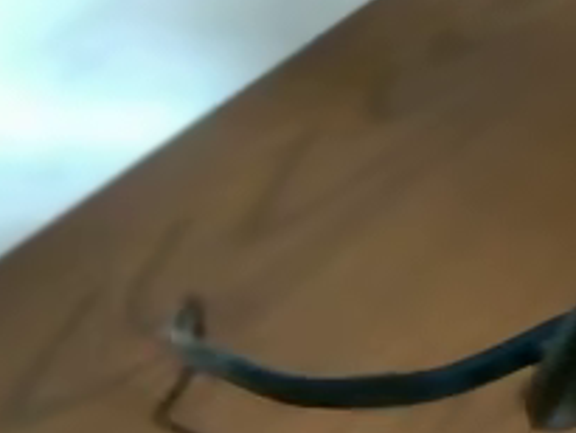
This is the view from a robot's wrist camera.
Estimate how far from the lens pixel x=96, y=57 is. (Unit: m) 0.608m
What's the as-the-crow-flies distance from pixel x=91, y=66 to pixel x=96, y=57 in m? 0.007m
From the camera, how far is pixel x=490, y=305 in m? 0.610m
Measure how far pixel x=51, y=175 and pixel x=228, y=4 are from each other. (Unit: m) 0.171m
